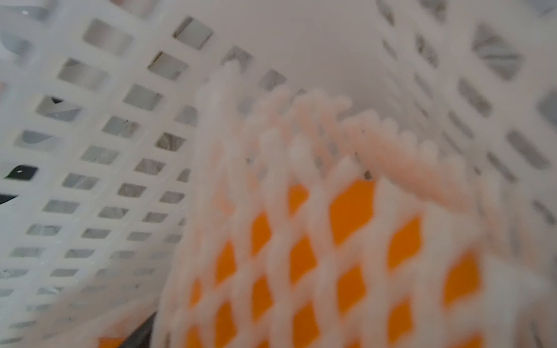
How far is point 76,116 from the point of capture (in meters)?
0.087

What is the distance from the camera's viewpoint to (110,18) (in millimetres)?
71

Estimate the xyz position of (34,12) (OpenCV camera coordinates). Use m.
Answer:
(-0.044, -0.028, 0.067)

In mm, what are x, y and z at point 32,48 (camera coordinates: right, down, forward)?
(-47, -23, 71)

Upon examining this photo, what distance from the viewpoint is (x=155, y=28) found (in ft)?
0.249

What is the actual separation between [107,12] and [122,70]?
14mm

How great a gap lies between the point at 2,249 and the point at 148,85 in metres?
0.065

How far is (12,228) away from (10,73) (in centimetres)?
4.9

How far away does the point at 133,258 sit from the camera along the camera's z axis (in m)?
0.139

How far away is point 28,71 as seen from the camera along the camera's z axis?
75mm

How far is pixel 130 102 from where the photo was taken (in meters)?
0.088

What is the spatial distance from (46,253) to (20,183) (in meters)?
0.032

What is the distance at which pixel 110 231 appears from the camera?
12.4 centimetres

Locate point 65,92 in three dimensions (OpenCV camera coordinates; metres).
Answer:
(-0.046, -0.017, 0.081)

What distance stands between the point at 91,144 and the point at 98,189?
0.058 ft

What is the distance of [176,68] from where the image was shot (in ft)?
0.281

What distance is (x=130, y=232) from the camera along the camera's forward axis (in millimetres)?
128
